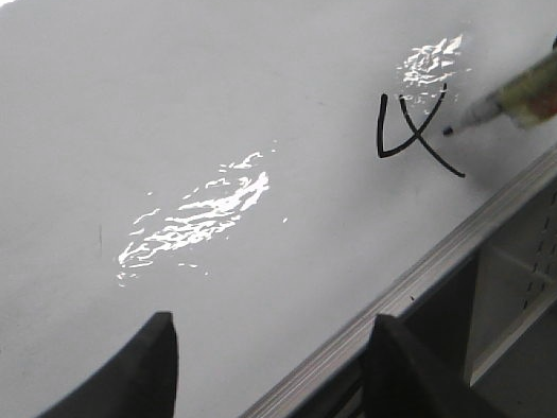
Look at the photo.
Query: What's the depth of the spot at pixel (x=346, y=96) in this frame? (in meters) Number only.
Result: 0.330
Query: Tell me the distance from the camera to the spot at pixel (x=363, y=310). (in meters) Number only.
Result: 0.327
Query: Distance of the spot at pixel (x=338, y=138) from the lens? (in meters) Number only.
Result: 0.326
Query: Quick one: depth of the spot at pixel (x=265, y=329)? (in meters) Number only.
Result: 0.302
